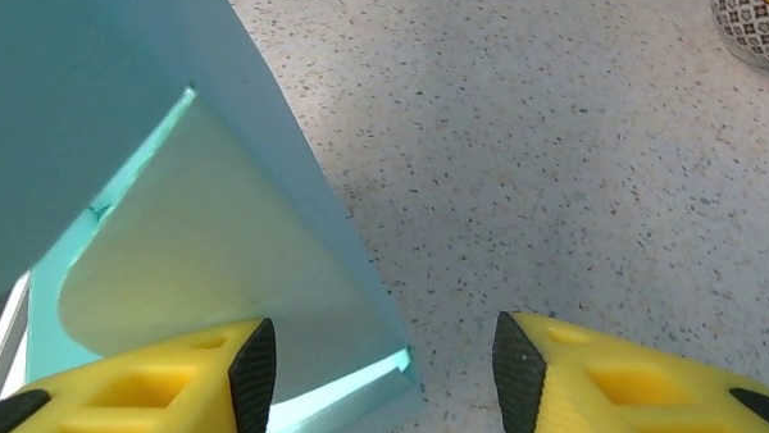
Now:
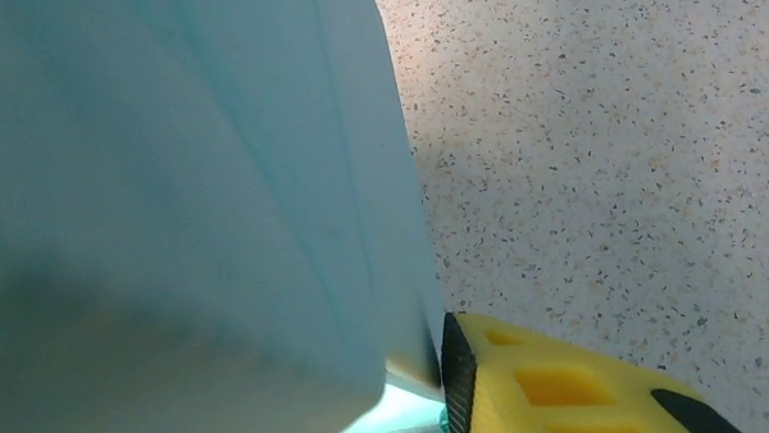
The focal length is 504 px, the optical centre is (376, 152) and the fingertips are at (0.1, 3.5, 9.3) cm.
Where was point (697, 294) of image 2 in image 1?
[547, 290]
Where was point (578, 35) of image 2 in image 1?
[432, 74]
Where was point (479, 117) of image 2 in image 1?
[346, 151]
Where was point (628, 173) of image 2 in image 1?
[481, 189]
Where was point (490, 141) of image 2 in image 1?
[355, 172]
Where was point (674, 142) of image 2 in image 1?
[519, 159]
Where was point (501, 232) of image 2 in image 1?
[368, 253]
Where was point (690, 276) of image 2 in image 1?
[539, 275]
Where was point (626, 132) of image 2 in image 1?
[477, 154]
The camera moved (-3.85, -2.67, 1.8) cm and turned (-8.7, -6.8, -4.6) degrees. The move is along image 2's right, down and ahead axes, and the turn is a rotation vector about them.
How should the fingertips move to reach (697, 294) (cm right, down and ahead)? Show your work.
In image 1: (547, 290)
Lens distortion: small
Without the rotation = (547, 290) rotated by (8.7, 6.8, 4.6) degrees = (601, 231)
Disparity in x = 601 - 697 = -96 px
Pixels from centre = 601 - 376 = 225 px
Depth = (focal length × move right - pixels from centre × move ahead) / disparity = (504 × (-3.85) - 225 × 1.8) / (-96) = (-1940.4 - 405) / (-96) = -2345.4 / (-96) = 24.4 cm
Right of the camera ≈ 15.8 cm
Down from the camera ≈ 7.0 cm
From the fingertips = (right, down, depth) - fingertips = (15.8, 7.0, 24.4) - (0.1, 3.5, 9.3) = (15.7, 3.5, 15.1) cm
Would the fingertips close on that exact spot? no
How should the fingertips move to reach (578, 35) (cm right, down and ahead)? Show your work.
In image 1: (432, 74)
Lens distortion: small
Without the rotation = (432, 74) rotated by (8.7, 6.8, 4.6) degrees = (507, -2)
Disparity in x = 507 - 578 = -71 px
Pixels from centre = 507 - 376 = 131 px
Depth = (focal length × move right - pixels from centre × move ahead) / disparity = (504 × (-3.85) - 131 × 1.8) / (-71) = (-1940.4 - 235.8) / (-71) = -2176.2 / (-71) = 30.7 cm
Right of the camera = (x - centre x) × depth / focal length = (578 - 376) × 30.7 / 504 = 12.3 cm
Down from the camera = (y - centre y) × depth / focal length = (35 - 152) × 30.7 / 504 = -7.1 cm
From the fingertips = (right, down, depth) - fingertips = (12.3, -7.1, 30.7) - (0.1, 3.5, 9.3) = (12.2, -10.6, 21.4) cm
Would the fingertips close on that exact spot? no
